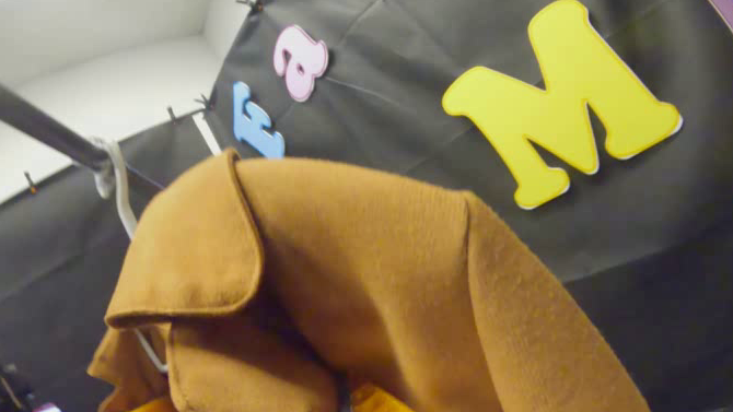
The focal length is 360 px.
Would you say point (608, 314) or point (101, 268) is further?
point (101, 268)

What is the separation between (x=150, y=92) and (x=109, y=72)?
40.1 cm

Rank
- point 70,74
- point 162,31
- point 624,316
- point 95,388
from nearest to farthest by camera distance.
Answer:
1. point 624,316
2. point 95,388
3. point 70,74
4. point 162,31

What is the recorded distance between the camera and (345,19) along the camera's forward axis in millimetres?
727

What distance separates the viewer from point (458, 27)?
0.557m

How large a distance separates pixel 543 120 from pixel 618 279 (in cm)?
32.8

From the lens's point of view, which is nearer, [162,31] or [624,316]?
[624,316]

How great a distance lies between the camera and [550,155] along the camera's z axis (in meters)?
0.517

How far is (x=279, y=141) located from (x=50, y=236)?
942 mm

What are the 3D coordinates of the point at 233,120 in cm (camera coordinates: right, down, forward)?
(-48.1, -36.8, 119.8)

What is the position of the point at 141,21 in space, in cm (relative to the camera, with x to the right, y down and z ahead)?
(-140.8, -144.5, 164.3)

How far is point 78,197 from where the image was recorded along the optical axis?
0.978m

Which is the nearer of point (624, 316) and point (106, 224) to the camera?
point (624, 316)

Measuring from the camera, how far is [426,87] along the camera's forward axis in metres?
0.646

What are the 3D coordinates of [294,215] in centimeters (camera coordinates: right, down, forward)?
(-2.3, 0.3, 11.1)

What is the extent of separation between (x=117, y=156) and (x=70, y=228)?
3.847ft

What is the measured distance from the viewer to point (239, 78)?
3.620ft

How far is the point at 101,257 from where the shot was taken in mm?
961

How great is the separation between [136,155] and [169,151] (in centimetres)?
14.1

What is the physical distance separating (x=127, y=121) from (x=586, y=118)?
2193mm

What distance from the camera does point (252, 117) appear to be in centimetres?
109.8

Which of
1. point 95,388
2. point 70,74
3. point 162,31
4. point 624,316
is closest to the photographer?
point 624,316

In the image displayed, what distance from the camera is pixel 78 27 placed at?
1.307 metres
